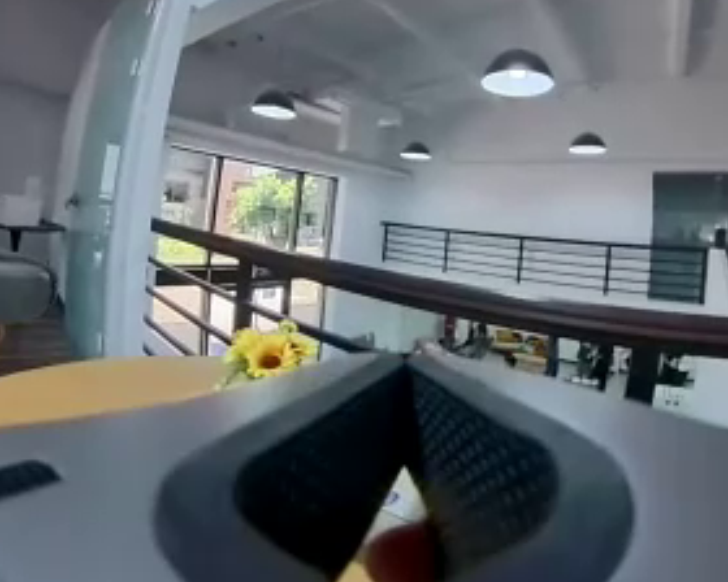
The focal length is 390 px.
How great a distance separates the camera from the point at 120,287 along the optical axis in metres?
1.74

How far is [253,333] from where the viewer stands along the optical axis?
2.253 feet

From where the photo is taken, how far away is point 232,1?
1.52 metres

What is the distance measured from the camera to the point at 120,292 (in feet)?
5.71
